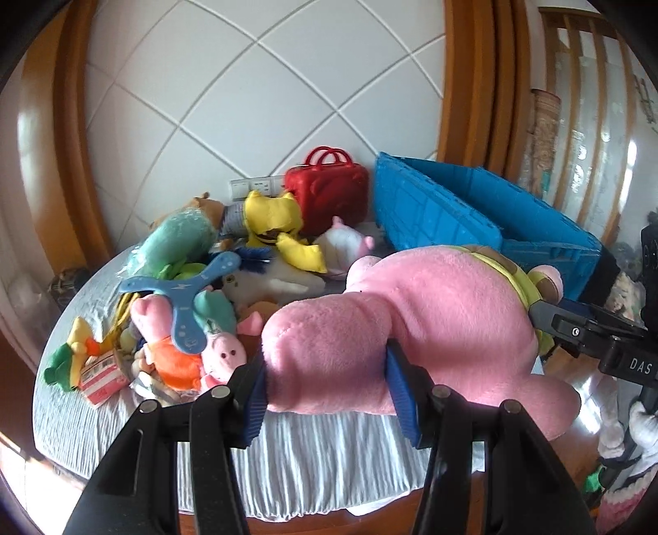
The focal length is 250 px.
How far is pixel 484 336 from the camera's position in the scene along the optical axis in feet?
0.371

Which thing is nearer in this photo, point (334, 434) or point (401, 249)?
point (334, 434)

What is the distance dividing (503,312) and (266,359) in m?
0.126

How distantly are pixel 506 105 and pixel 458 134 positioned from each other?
321 mm

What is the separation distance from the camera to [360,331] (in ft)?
0.350

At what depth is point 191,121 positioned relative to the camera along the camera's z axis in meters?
0.681

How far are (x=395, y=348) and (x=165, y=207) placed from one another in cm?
106.1

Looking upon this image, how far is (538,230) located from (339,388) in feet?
2.326

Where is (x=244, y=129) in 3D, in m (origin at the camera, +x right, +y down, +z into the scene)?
(-0.301, -0.536, 0.760)

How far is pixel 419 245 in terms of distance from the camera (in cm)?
47.6

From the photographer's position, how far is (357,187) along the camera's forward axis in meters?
0.822

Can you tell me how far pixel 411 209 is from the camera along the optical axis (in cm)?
49.9

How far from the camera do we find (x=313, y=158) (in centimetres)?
80.2

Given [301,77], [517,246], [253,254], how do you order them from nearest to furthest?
[517,246], [253,254], [301,77]

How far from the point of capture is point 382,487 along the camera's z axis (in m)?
0.276

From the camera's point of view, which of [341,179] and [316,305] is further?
[341,179]

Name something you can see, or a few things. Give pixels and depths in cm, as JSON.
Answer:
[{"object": "big pink starfish plush", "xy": [411, 320], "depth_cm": 11.8}, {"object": "yellow plush", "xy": [274, 222], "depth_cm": 57.3}, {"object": "white-pink plush", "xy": [344, 242], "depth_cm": 60.3}, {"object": "teal plush", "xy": [176, 242], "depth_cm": 45.0}, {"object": "blue boomerang", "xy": [181, 297], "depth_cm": 37.7}, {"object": "red toy case", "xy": [330, 188], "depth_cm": 76.4}]

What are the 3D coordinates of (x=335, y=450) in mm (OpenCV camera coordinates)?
(10, 265, 329)
